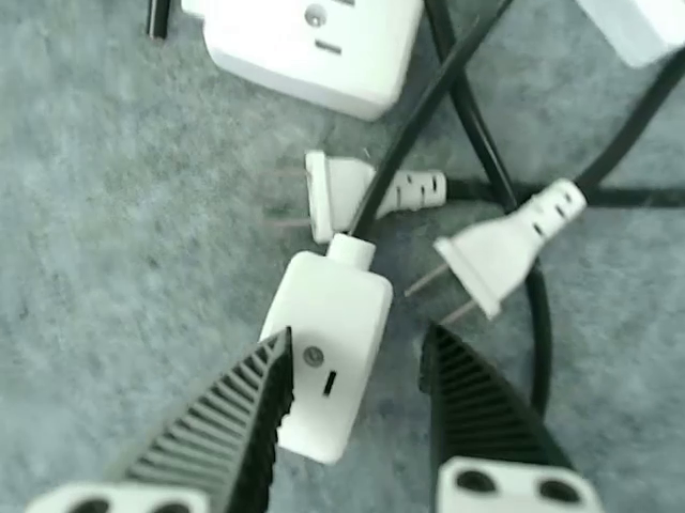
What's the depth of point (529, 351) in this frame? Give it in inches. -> 5.2 in
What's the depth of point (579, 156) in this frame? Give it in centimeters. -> 12.6 cm
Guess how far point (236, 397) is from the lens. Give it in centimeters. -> 9.2 cm
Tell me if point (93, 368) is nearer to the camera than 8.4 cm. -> no
